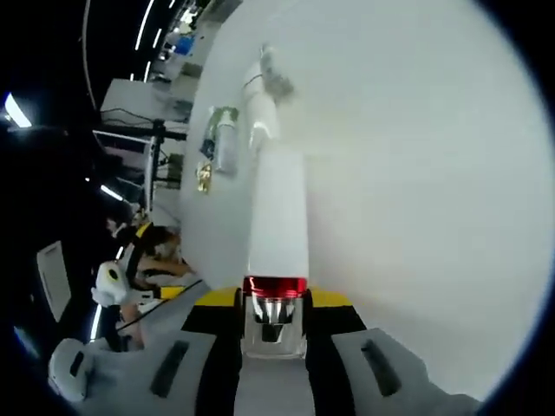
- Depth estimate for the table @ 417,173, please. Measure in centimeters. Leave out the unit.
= 9.8
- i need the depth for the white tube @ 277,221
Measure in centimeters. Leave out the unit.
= 11.5
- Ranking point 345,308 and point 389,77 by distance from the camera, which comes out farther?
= point 389,77
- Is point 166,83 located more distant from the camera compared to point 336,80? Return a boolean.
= True
